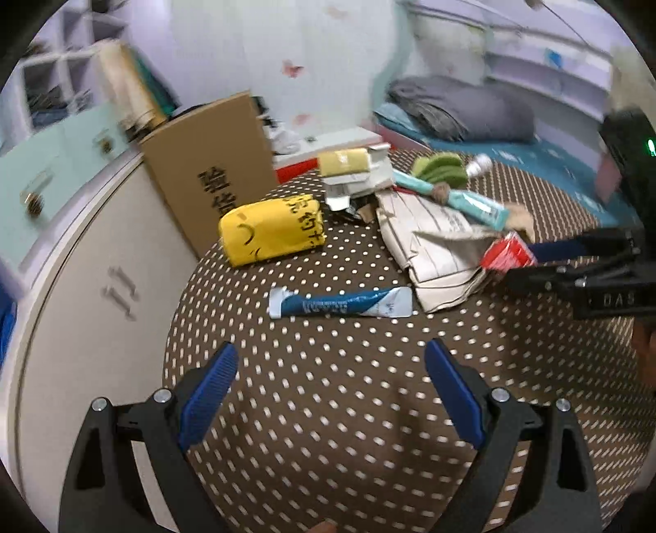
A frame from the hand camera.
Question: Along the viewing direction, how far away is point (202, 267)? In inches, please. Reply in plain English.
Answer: Estimated at 9.8 inches.

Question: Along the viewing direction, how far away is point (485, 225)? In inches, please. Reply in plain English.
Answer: Estimated at 8.3 inches.

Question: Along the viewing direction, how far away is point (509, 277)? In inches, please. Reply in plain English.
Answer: Estimated at 5.8 inches.

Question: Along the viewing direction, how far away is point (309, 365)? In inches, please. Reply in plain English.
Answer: Estimated at 6.4 inches.

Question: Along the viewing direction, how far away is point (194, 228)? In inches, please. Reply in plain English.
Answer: Estimated at 36.7 inches.

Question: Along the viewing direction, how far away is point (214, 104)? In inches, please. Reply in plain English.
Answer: Estimated at 25.5 inches.

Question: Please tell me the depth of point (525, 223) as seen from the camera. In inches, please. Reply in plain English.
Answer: I'd estimate 7.6 inches.

